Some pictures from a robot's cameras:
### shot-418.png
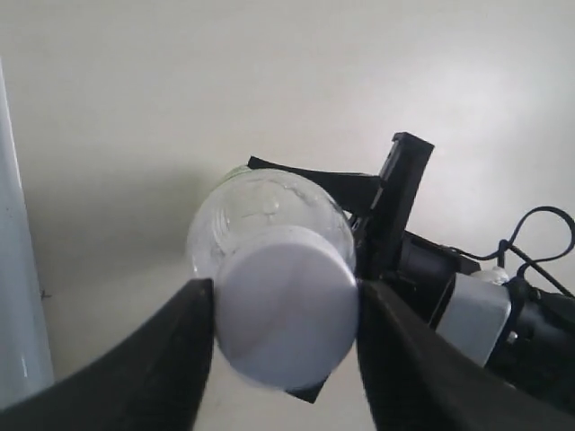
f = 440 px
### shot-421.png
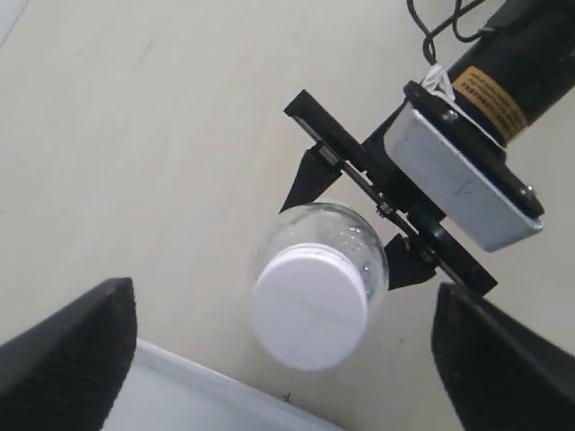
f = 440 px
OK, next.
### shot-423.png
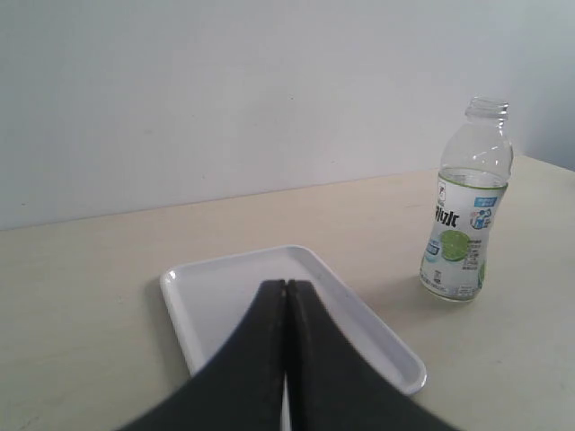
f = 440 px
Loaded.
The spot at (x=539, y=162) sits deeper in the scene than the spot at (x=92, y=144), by 40.6 centimeters.
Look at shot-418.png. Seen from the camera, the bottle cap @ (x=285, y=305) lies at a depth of 11.1 centimeters.
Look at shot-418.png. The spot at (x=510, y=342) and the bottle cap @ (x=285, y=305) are 18.8 centimeters apart.
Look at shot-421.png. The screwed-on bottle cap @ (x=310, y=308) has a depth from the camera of 16.0 centimeters.
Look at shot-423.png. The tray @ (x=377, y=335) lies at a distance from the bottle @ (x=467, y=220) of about 15.4 centimeters.
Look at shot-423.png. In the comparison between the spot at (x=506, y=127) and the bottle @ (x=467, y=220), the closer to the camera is the bottle @ (x=467, y=220).
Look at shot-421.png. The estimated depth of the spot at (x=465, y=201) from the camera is 19.6 centimeters.
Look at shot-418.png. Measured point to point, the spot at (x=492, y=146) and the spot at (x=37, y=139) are 45.1 centimeters apart.
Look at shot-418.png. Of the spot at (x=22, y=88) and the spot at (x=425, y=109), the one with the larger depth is the spot at (x=425, y=109).
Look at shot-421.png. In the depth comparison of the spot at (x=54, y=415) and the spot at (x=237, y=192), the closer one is the spot at (x=54, y=415).
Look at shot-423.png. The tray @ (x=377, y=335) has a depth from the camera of 43.7 centimeters.
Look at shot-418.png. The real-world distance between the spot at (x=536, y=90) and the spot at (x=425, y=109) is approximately 18.9 centimeters.
